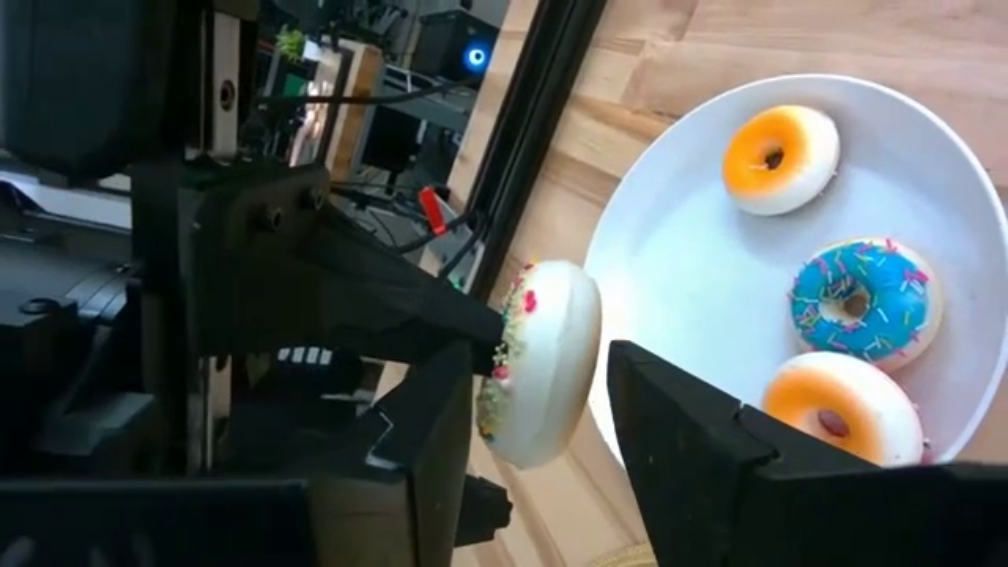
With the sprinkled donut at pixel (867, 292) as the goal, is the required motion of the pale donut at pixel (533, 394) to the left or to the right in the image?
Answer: right
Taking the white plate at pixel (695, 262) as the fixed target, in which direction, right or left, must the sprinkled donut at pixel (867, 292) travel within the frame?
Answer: left
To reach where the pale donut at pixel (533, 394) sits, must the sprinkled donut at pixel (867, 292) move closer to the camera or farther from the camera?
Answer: closer
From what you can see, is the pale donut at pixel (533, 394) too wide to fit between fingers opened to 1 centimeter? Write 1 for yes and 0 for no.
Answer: 1
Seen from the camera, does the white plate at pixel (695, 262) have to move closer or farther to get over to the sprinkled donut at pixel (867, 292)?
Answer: closer
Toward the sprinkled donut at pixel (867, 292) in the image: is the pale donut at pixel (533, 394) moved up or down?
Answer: up
